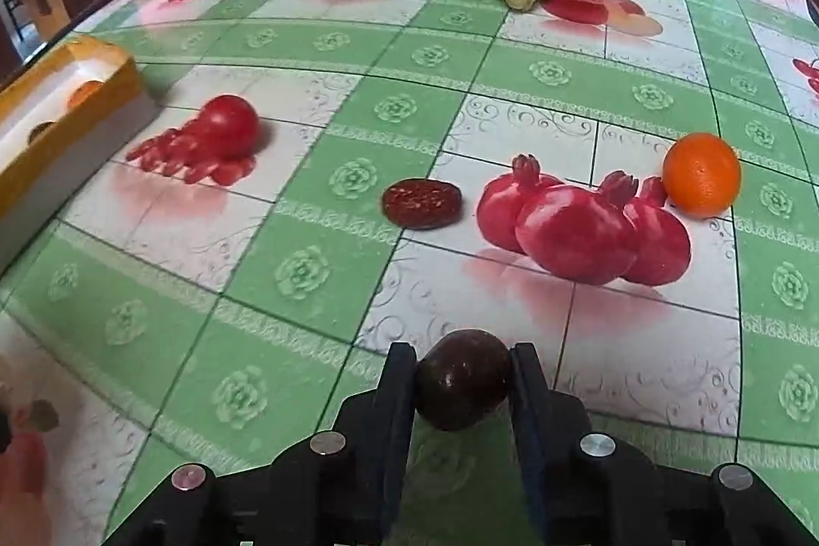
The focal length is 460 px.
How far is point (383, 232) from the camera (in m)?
0.176
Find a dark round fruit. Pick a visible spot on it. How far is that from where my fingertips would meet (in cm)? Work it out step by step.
Where the fingertips would meet: at (459, 364), depth ≈ 12.9 cm
Dark round fruit: at (466, 374), depth ≈ 10.9 cm
Ahead = object depth - fingertip depth = 10.9 - 12.9 = -2.0 cm
Right of the fingertips ≈ 0.2 cm
Down from the fingertips ≈ -0.3 cm
Total distance = sqrt(ahead^2 + right^2 + down^2) = sqrt((-2.0)^2 + 0.2^2 + (-0.3)^2) = 2.0 cm
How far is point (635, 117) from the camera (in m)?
0.217
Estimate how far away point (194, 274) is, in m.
0.165
